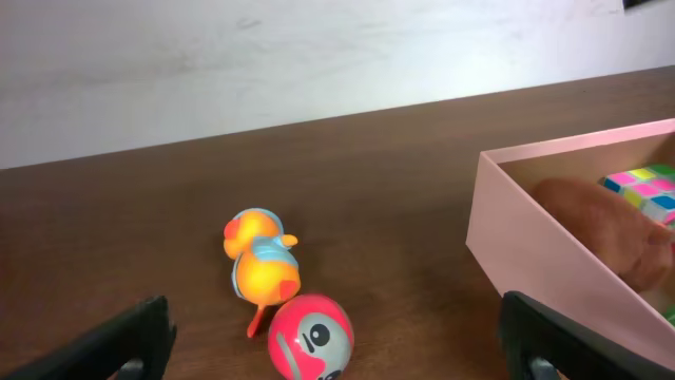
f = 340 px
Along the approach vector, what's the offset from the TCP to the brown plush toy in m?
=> 0.116 m
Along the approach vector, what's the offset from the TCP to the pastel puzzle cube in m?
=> 0.190 m
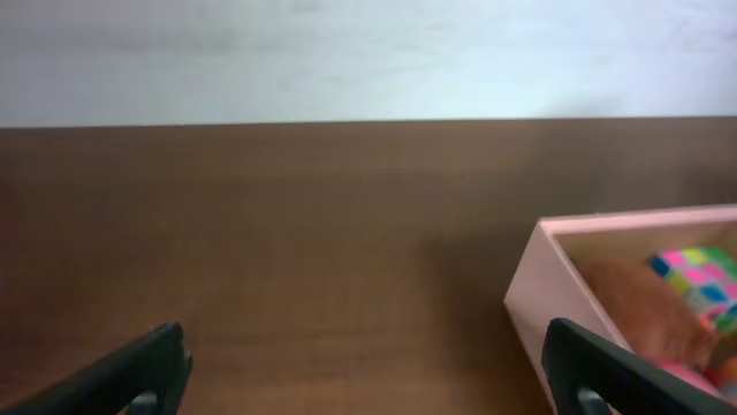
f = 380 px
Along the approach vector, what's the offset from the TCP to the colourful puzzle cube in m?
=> 0.180 m
